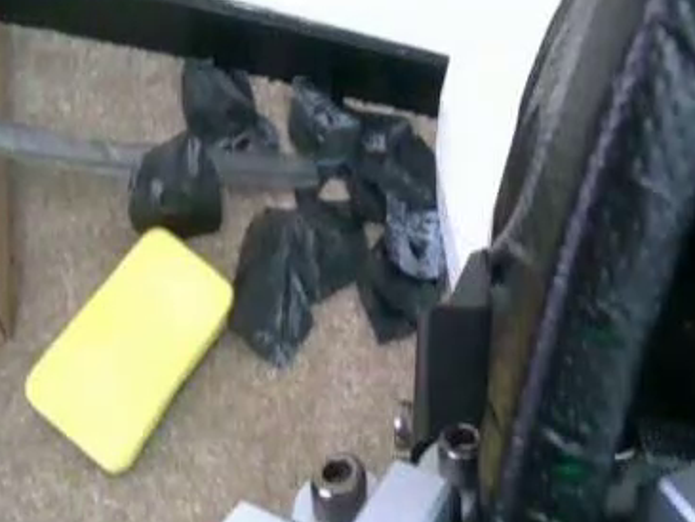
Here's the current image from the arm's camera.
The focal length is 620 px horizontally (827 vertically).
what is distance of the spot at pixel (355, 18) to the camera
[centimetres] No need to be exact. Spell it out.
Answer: Fifty centimetres.
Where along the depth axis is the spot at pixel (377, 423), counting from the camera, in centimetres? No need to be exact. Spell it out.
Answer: Forty-four centimetres.
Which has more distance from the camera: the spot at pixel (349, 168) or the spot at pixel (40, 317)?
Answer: The spot at pixel (349, 168).
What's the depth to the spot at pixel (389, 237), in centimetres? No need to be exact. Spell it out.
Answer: Forty-nine centimetres.
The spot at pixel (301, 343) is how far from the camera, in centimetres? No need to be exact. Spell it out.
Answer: Forty-six centimetres.
